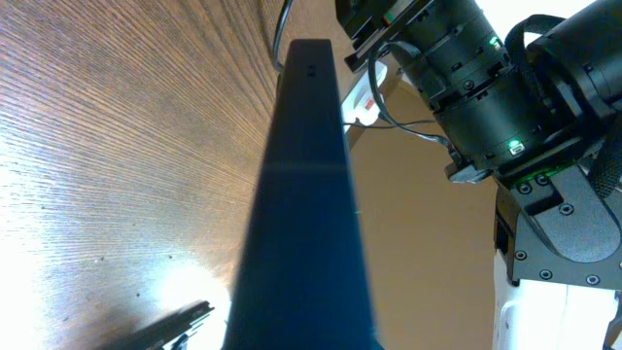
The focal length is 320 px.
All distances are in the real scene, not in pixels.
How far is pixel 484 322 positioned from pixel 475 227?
242 millimetres

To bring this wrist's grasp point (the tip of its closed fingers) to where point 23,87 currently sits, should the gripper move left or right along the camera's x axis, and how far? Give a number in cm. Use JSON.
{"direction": "left", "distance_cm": 11.8}

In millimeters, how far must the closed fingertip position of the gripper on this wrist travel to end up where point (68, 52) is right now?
142

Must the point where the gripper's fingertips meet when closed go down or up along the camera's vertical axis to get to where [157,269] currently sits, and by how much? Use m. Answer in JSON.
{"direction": "down", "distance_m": 0.067}

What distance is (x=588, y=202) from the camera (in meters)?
0.17

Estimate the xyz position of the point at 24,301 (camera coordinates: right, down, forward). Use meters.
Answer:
(-0.184, 0.081, 0.201)

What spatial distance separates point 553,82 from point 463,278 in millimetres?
768

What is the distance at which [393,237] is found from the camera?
88.2 cm

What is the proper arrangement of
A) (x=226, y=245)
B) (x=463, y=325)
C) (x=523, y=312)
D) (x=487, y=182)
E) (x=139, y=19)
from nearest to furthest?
(x=139, y=19), (x=523, y=312), (x=226, y=245), (x=463, y=325), (x=487, y=182)

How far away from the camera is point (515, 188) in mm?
189

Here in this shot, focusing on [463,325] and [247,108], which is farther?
[463,325]

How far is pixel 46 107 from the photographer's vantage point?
5.56 inches

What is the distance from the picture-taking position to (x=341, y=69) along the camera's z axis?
1.461 ft

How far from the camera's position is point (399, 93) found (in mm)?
974

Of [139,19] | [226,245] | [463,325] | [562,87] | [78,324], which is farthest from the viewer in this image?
[463,325]

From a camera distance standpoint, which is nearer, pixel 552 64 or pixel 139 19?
pixel 139 19

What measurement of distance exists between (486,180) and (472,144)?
0.77 meters

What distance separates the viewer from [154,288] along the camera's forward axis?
0.35 meters

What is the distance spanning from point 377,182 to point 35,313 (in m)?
0.81

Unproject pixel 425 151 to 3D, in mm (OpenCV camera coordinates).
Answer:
(332, -71, 921)

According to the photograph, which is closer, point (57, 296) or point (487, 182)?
point (57, 296)

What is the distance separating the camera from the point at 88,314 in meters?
0.27

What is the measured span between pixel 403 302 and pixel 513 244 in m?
0.72

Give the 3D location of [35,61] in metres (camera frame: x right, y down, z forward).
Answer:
(-0.113, -0.046, 0.128)

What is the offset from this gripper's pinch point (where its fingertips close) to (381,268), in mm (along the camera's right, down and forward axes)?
(194, 224, 775)

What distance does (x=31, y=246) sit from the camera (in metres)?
0.18
